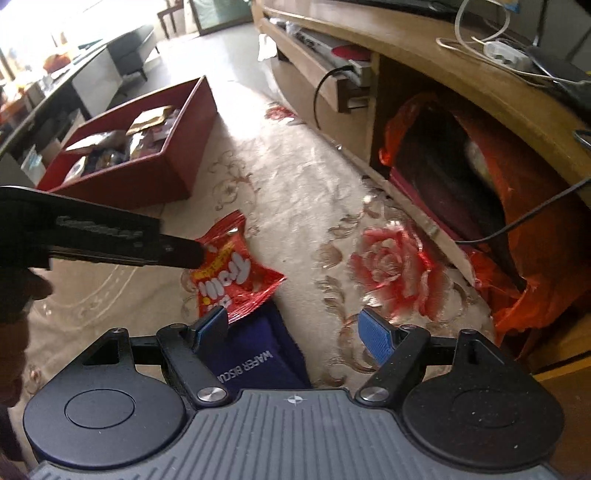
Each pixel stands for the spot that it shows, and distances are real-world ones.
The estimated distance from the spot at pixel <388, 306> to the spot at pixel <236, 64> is 59.4 inches.
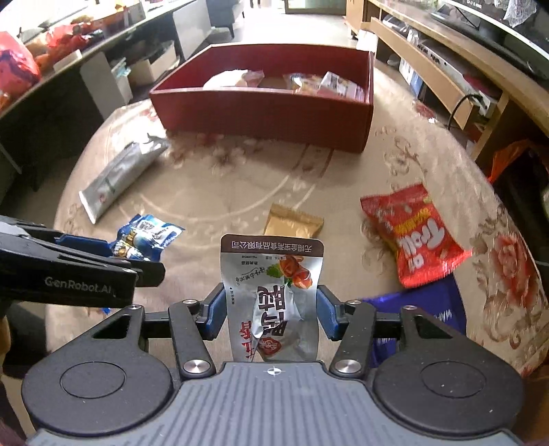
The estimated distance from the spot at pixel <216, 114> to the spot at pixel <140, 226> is 7.0 inches.
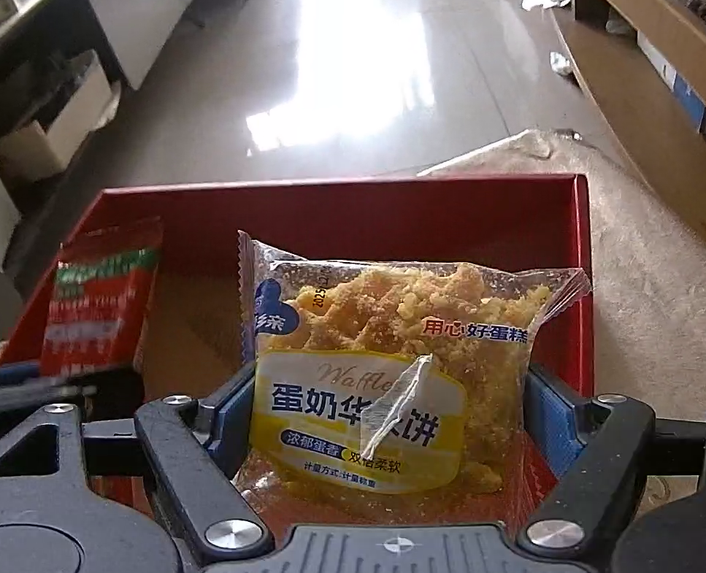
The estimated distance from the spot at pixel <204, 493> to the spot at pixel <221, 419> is 1.4 inches.
